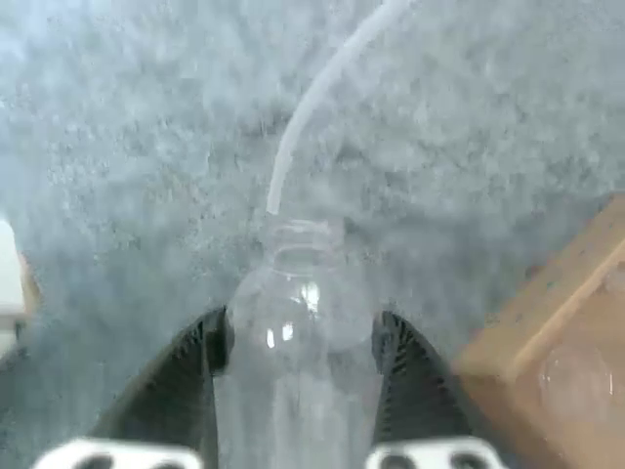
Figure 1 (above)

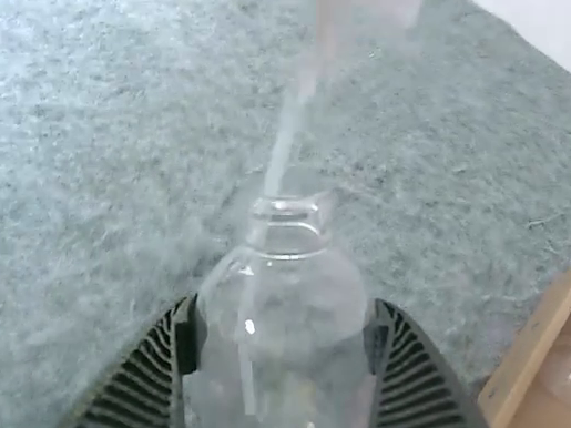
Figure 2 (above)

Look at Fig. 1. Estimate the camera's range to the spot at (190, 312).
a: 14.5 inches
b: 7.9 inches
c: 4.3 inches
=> b
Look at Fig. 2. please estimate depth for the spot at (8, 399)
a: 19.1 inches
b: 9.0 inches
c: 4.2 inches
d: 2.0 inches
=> b
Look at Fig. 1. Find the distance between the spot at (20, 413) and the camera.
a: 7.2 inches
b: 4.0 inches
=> a
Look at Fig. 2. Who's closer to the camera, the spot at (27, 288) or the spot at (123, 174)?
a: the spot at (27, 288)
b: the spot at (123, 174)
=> a
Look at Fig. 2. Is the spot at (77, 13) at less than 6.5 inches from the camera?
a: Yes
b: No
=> b
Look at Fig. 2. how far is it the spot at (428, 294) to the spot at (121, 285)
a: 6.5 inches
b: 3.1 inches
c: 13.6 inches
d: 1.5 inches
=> a
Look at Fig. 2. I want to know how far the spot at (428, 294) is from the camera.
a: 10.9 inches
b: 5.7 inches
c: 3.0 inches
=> a
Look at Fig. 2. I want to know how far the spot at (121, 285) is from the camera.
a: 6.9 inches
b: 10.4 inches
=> b
